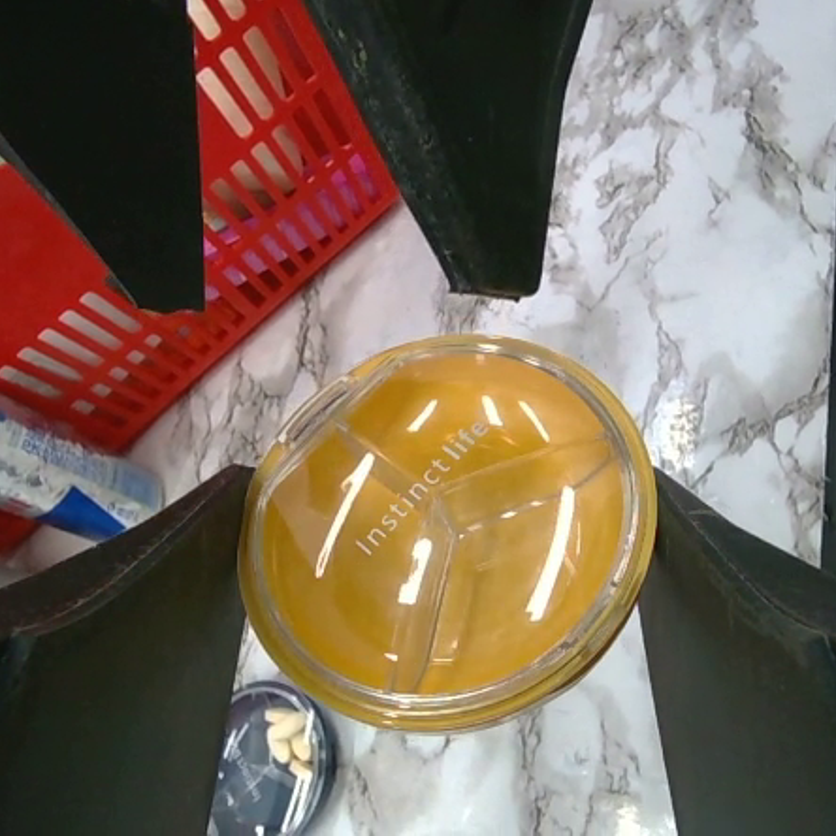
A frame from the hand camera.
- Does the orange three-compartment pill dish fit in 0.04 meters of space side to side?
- No.
